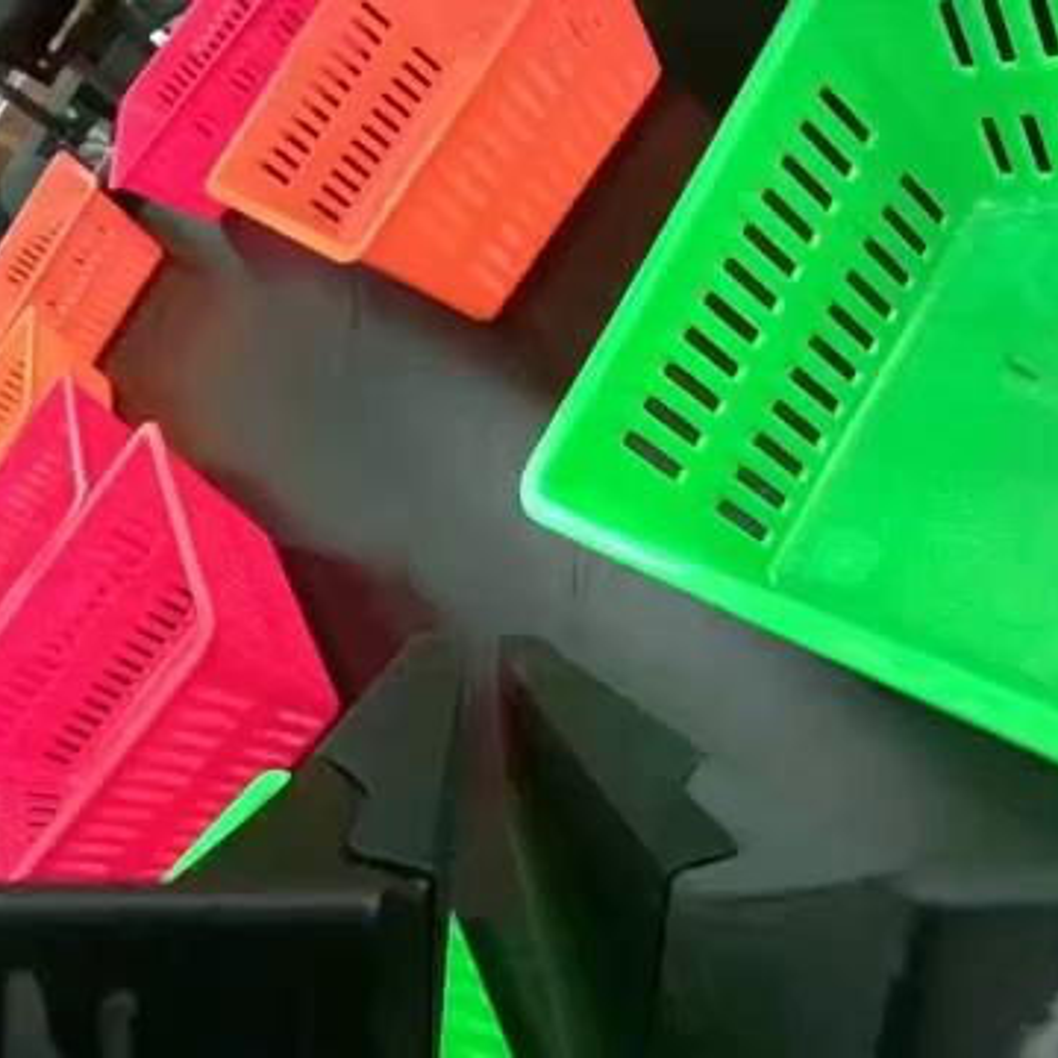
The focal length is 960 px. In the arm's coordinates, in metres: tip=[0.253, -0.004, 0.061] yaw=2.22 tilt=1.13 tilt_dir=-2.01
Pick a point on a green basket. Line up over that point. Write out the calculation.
Green basket: pixel (953, 421)
Going straight down, the gripper lands at: (855, 848)
Gap right in the picture ≈ 0.039 m
Gap up in the picture ≈ 0.073 m
Picture right, in the arm's axes = (cos(yaw), sin(yaw)) = (cos(2.22), sin(2.22)) = (-0.605, 0.797)
Picture up, in the arm's axes = (-sin(yaw), cos(yaw)) = (-0.797, -0.605)
Move = gap right * picture right + gap up * picture up = 0.039 * (-0.605, 0.797) + 0.073 * (-0.797, -0.605) = (-0.082, -0.013) m
New position = tip + move = (0.253, -0.004) + (-0.082, -0.013) = (0.171, -0.017) m
Length of the move = sqrt((-0.082)^2 + (-0.013)^2) = 0.083 m
Lined up to begin with (within 0.02 m)? 0.083 >= 0.02, so no
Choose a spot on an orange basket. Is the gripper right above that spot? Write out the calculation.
Orange basket: pixel (404, 104)
Going straight down, the gripper lands at: (855, 848)
Gap right in the picture ≈ -0.097 m
Gap up in the picture ≈ 0.304 m
Picture right, in the arm's axes = (cos(yaw), sin(yaw)) = (cos(2.22), sin(2.22)) = (-0.605, 0.797)
Picture up, in the arm's axes = (-sin(yaw), cos(yaw)) = (-0.797, -0.605)
Move = gap right * picture right + gap up * picture up = -0.097 * (-0.605, 0.797) + 0.304 * (-0.797, -0.605) = (-0.184, -0.261) m
New position = tip + move = (0.253, -0.004) + (-0.184, -0.261) = (0.069, -0.265) m
Length of the move = sqrt((-0.184)^2 + (-0.261)^2) = 0.319 m
Lined up (within 0.02 m)? 0.319 >= 0.02, so no
